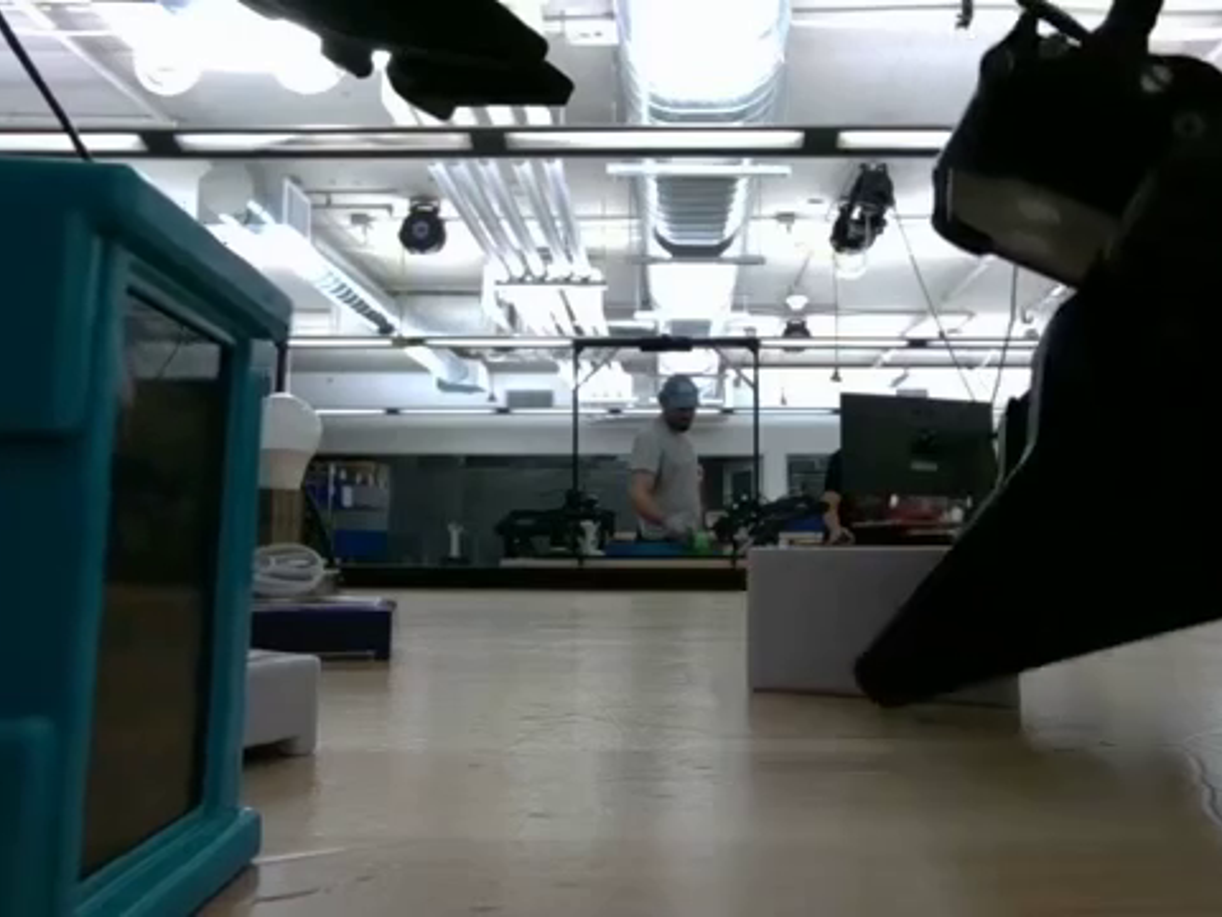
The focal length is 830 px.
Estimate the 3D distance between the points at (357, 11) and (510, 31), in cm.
5.5
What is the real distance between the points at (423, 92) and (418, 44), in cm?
7.8
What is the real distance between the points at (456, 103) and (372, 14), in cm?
8.6
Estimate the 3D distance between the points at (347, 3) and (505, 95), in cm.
8.6
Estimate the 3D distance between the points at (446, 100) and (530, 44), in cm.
8.9
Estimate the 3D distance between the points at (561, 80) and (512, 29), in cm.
5.7
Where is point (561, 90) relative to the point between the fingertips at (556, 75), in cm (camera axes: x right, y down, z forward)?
-0.1, -0.5, 2.5
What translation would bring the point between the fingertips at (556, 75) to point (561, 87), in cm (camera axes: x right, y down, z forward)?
-0.1, -0.6, 2.5
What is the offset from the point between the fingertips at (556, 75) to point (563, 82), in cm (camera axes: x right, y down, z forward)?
0.0, -0.8, 2.4
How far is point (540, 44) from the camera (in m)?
0.318
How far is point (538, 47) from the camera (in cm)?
31.8
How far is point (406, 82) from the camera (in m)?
0.407
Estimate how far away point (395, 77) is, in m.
0.407
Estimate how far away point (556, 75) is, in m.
0.371
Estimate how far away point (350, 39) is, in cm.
31.0
